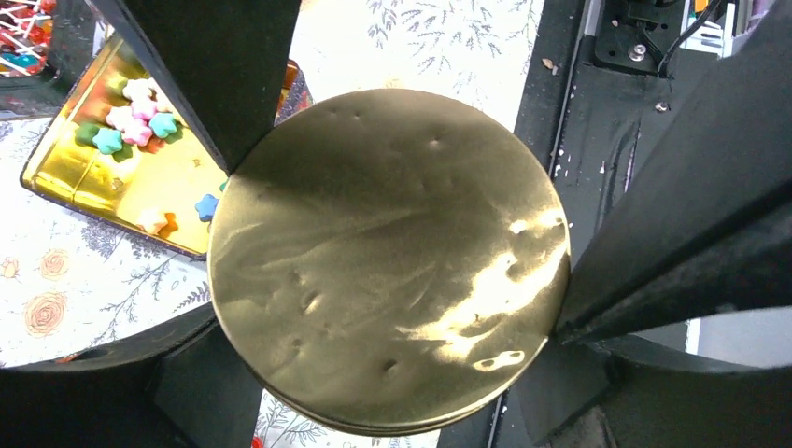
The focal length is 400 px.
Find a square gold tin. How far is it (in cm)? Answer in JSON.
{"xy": [130, 181], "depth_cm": 35.3}
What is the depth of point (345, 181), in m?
0.094
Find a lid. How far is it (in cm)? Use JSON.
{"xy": [388, 245], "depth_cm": 8.8}
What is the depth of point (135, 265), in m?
0.336
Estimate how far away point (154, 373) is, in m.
0.067
